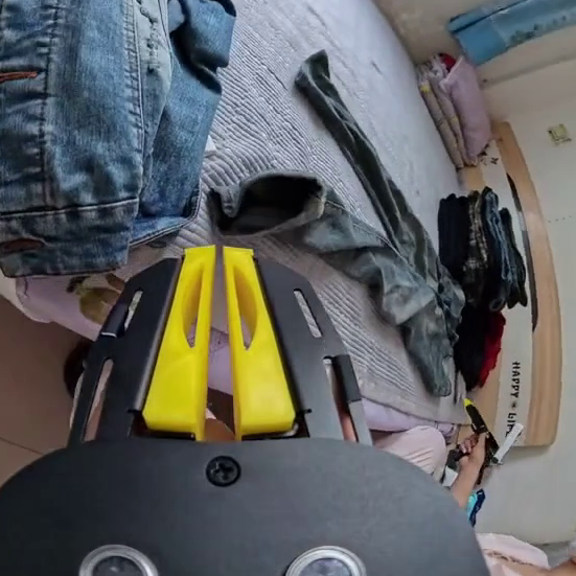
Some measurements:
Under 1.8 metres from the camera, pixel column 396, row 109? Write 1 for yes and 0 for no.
1
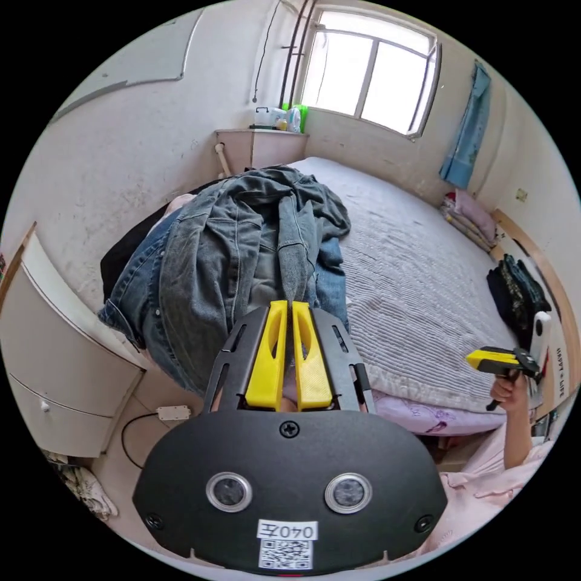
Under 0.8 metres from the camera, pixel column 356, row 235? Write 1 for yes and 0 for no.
1
